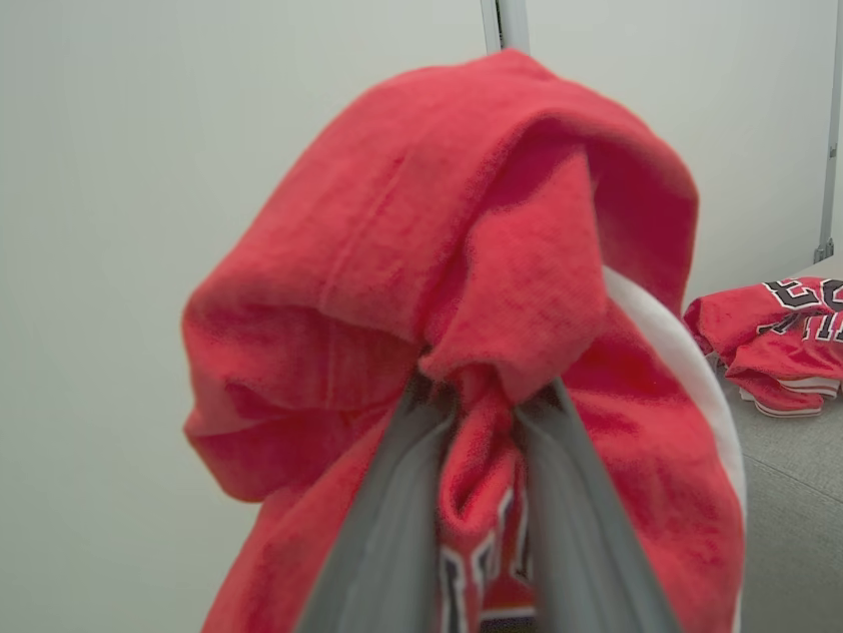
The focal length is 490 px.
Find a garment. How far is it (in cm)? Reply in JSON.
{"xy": [459, 251], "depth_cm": 8.4}
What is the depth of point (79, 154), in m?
0.467
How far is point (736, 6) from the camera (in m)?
0.954
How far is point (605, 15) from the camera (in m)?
0.792
